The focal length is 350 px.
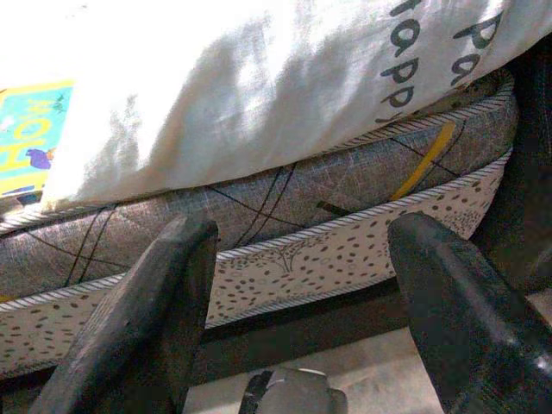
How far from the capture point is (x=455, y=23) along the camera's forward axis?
181 millimetres

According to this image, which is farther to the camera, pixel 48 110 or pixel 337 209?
pixel 48 110

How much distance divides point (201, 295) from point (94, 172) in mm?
144

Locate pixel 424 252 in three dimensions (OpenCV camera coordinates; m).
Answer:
(0.034, 0.011, 0.080)

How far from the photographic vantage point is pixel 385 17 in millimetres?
177

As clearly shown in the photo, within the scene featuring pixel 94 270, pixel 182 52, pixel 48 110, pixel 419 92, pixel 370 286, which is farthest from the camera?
pixel 370 286

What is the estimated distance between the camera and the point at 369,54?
0.612 feet

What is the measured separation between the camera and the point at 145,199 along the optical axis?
261 mm

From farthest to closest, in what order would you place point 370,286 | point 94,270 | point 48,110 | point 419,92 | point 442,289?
point 370,286
point 48,110
point 94,270
point 419,92
point 442,289

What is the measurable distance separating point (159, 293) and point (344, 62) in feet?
0.54

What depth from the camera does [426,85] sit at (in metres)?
0.21

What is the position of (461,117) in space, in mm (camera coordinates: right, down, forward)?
(143, -65, 270)

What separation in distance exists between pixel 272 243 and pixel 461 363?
0.23 meters

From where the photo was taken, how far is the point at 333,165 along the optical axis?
0.884ft

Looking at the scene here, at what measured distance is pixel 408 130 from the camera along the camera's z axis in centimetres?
26.7

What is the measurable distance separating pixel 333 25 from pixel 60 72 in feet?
1.21

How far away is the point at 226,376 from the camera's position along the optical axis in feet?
1.80

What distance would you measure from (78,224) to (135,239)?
0.140 feet

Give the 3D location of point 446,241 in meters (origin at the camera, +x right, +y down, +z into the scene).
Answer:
(0.038, 0.009, 0.078)

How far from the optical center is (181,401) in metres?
0.07

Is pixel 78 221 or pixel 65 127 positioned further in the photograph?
pixel 78 221

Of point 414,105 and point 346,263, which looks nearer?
point 414,105

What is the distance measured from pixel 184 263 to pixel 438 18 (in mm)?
182
